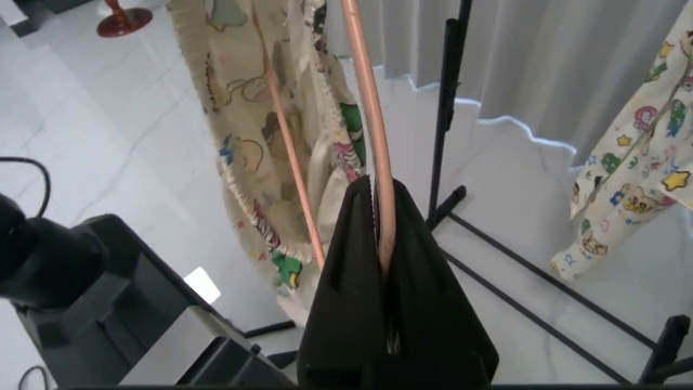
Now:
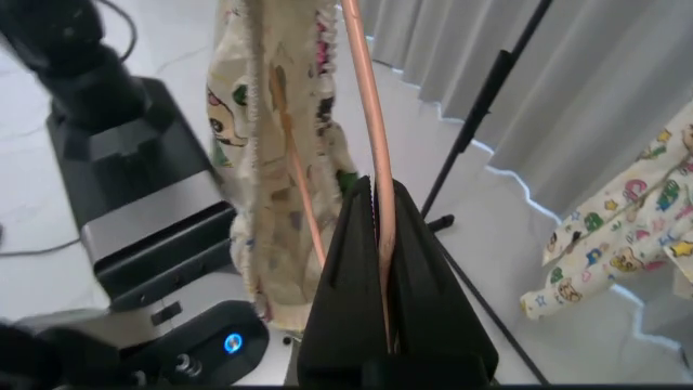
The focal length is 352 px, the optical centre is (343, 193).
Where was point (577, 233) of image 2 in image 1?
[598, 178]
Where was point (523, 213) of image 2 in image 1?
[532, 154]
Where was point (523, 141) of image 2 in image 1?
[506, 83]
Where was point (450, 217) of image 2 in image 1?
[462, 188]
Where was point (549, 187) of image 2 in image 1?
[548, 119]
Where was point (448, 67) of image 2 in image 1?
[404, 36]
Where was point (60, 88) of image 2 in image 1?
[8, 290]
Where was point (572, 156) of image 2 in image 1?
[561, 81]
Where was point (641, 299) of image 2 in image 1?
hidden
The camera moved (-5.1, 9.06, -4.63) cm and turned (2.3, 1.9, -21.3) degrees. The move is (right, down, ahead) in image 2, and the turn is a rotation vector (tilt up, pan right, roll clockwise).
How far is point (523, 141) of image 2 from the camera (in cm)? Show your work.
Match in image 1: (506, 83)
Lens distortion: small
Corrected for the turn = (506, 83) rotated by (-2.3, -1.9, 21.3) degrees = (516, 162)
Parallax in y = 162 - 141 = 21 px
Pixels from centre = 162 - 193 = -31 px
Depth = (focal length × move down - pixels from centre × move ahead) / parallax = (352 × 9.06 - (-31) × (-4.63)) / 21 = (3189.12 - 143.53) / 21 = 3045.59 / 21 = 145.0 cm
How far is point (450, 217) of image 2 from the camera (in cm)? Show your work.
Match in image 1: (462, 188)
Lens distortion: small
Corrected for the turn = (462, 188) rotated by (-2.3, -1.9, 21.3) degrees = (441, 243)
Parallax in y = 243 - 217 = 26 px
Pixels from centre = 243 - 193 = 50 px
Depth = (focal length × move down - pixels from centre × move ahead) / parallax = (352 × 9.06 - 50 × (-4.63)) / 26 = (3189.12 - (-231.5)) / 26 = 3420.62 / 26 = 131.6 cm
